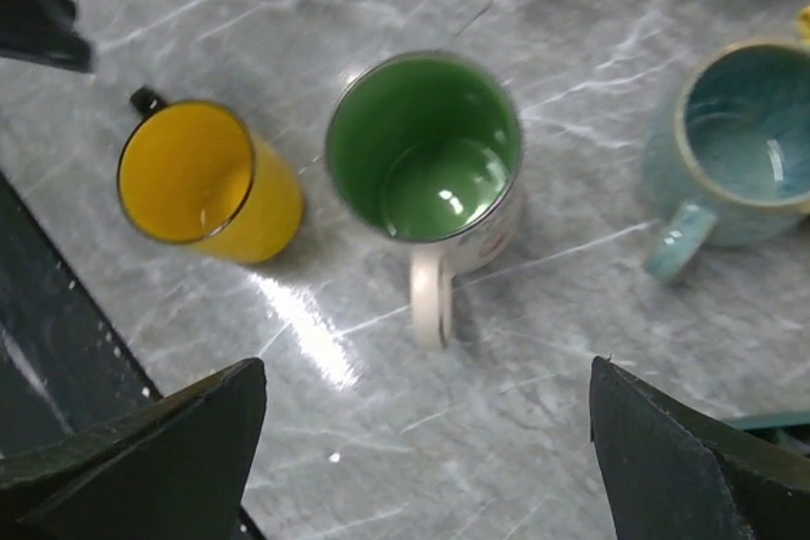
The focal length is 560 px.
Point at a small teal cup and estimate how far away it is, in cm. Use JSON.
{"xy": [749, 147], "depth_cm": 35.5}
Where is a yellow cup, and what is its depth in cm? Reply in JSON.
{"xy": [206, 187], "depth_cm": 40.4}
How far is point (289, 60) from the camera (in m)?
0.420
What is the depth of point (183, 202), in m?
0.385
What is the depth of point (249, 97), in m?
0.421
